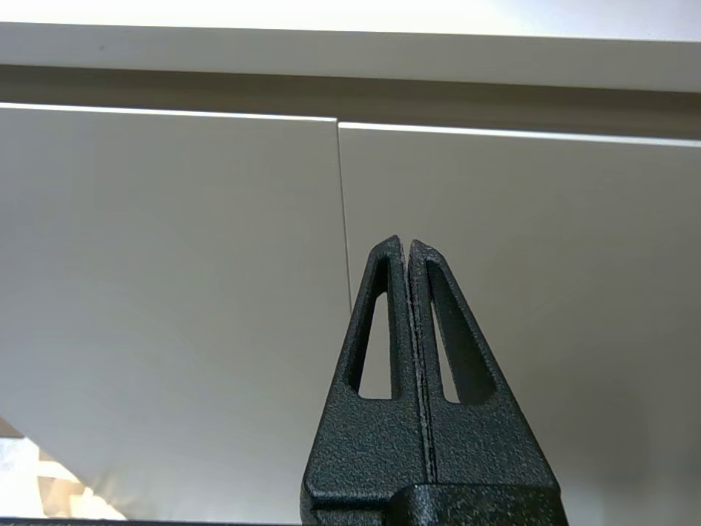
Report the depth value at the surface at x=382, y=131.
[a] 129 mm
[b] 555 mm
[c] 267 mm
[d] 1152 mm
[c]
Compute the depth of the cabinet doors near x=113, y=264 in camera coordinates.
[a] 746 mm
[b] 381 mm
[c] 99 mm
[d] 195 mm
[b]
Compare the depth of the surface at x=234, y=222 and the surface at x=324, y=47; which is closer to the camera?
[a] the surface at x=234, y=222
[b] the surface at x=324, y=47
[b]
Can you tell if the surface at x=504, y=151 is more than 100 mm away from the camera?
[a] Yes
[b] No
[a]
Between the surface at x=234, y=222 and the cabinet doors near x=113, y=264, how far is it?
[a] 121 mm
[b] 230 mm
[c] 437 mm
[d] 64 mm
[a]
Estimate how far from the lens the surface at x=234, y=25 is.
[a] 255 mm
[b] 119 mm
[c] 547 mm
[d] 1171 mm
[a]
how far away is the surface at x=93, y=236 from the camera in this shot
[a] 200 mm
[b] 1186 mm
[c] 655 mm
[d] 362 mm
[d]
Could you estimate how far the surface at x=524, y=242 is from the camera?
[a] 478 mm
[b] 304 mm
[b]
